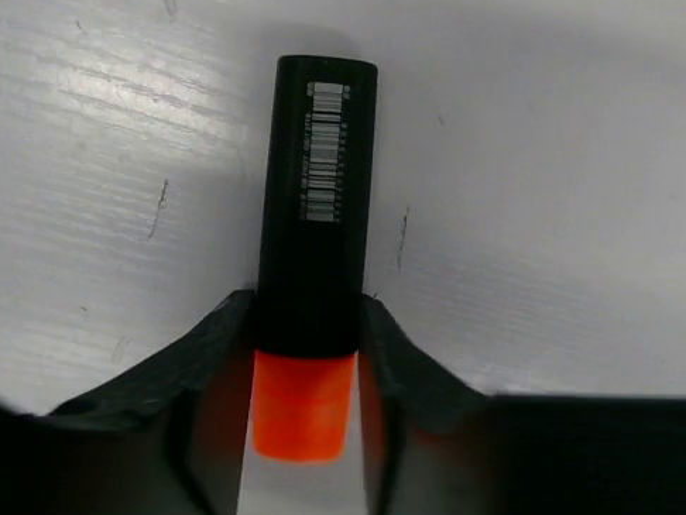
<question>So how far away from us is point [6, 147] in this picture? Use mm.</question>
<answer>134</answer>
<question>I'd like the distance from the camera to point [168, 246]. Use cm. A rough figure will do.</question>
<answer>15</answer>
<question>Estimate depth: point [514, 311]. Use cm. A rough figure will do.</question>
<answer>16</answer>
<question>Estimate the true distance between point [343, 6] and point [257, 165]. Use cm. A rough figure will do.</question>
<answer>4</answer>
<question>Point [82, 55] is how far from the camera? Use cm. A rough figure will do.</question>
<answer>13</answer>
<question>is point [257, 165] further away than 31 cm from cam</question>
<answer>no</answer>
